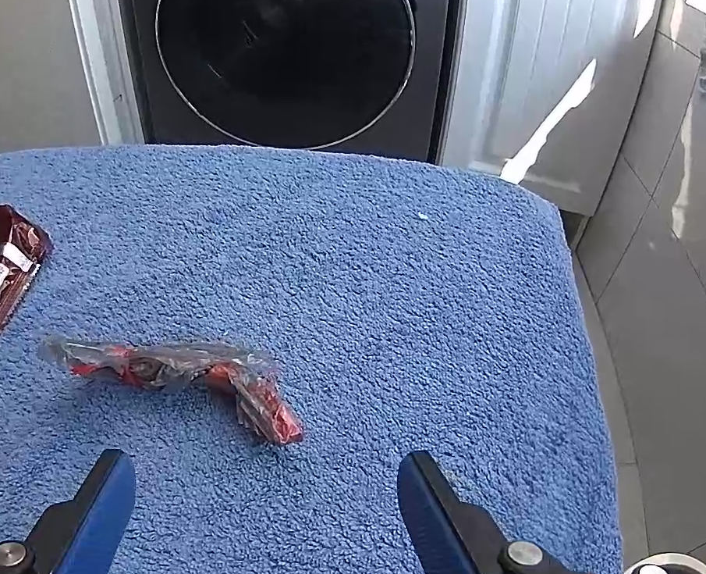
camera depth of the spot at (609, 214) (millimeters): 970
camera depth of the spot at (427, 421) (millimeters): 230
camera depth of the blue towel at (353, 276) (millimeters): 297
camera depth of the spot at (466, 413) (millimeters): 235
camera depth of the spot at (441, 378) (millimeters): 248
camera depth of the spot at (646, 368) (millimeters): 769
